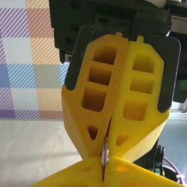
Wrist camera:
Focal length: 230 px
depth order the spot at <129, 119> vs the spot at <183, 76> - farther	the spot at <183, 76>
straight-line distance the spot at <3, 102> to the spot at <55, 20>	74 centimeters
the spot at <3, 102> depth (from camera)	81 centimeters
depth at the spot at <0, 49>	72 centimeters
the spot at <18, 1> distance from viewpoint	65 centimeters
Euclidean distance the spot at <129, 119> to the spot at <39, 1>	63 centimeters
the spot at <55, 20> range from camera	14 centimeters
